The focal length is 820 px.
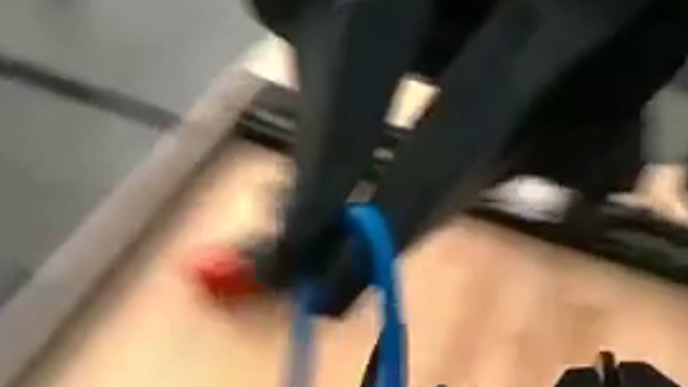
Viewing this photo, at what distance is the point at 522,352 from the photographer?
0.697 m

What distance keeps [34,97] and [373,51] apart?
2.093 metres

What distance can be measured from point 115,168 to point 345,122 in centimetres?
188.6

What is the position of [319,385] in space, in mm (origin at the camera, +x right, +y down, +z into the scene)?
(-18, 155, 668)

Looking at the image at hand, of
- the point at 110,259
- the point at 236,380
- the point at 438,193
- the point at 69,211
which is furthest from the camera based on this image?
the point at 69,211

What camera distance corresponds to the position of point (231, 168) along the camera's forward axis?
839mm

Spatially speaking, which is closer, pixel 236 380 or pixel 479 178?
pixel 479 178

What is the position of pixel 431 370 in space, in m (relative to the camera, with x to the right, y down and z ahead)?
(0.073, 0.148, 0.681)

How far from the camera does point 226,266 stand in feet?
2.403

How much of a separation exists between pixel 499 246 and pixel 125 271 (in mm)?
333

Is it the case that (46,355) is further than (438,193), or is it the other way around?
(46,355)

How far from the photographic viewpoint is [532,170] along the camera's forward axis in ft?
0.473

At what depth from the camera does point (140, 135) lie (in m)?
2.011

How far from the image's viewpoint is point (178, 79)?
7.087ft

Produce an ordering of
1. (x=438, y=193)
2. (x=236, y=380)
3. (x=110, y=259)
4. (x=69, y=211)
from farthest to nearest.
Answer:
(x=69, y=211), (x=110, y=259), (x=236, y=380), (x=438, y=193)

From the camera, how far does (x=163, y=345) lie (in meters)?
0.692

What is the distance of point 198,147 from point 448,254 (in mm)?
266

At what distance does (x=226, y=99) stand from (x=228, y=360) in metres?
0.313

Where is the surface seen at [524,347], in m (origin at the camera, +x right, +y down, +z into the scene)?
(0.158, 0.135, 0.701)

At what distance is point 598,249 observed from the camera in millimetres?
787

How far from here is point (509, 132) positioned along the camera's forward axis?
0.127 metres

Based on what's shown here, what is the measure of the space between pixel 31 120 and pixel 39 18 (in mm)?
381

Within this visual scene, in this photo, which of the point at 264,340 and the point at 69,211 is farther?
the point at 69,211
